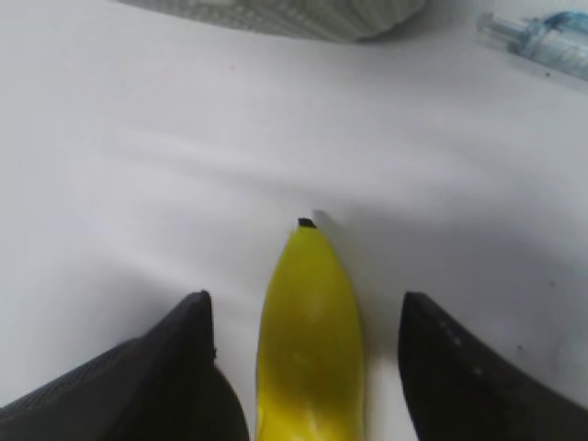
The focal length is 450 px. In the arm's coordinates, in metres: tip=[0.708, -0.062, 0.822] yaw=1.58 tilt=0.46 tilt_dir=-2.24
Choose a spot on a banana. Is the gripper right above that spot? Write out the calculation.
Banana: at (311, 344)
Where the gripper would land: (319, 321)
Gap right in the image ~ -0.001 m
Gap up in the image ~ -0.006 m
Image right, in the arm's axes = (cos(yaw), sin(yaw)) = (cos(1.58), sin(1.58)) = (-0.009, 1.000)
Image up, in the arm's axes = (-sin(yaw), cos(yaw)) = (-1.000, -0.009)
Move = gap right * image right + gap up * image up = -0.001 * (-0.009, 1.000) + (-0.006) * (-1.000, -0.009) = (0.006, -0.001) m
New position = tip + move = (0.708, -0.062) + (0.006, -0.001) = (0.714, -0.063) m
Distance to move = sqrt(0.006**2 + (-0.001)**2) = 0.006 m
Lined up (within 0.02 m)? 0.006 < 0.02, so yes
